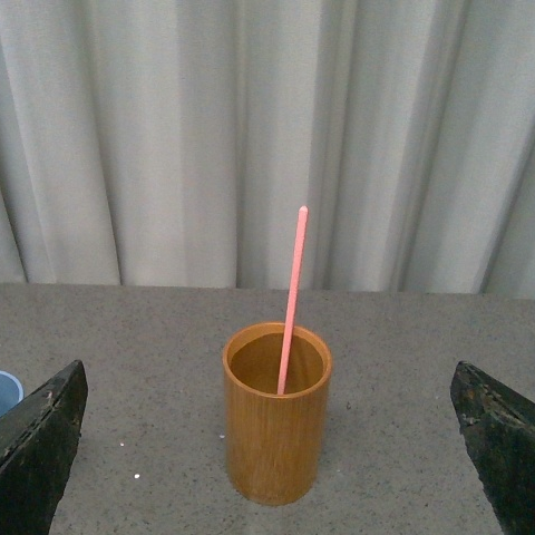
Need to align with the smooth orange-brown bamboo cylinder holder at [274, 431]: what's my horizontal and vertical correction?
right 2.7 cm, then down 18.4 cm

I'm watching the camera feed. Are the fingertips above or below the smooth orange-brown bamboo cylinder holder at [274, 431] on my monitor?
above

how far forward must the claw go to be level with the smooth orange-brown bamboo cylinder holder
~13.9 cm

